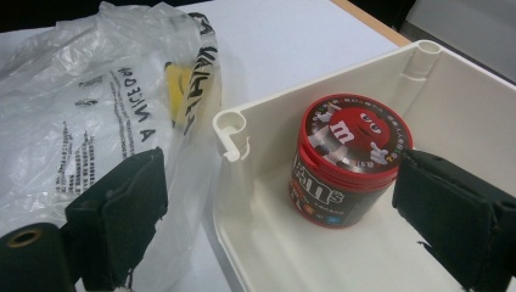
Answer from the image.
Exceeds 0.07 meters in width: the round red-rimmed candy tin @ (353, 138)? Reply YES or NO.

NO

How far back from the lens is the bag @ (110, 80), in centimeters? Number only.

28.4

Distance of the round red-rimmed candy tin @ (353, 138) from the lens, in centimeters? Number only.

14.8

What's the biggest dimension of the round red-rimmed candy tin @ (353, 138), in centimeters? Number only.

9.2

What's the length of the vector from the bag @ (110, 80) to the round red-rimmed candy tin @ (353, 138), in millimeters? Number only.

261

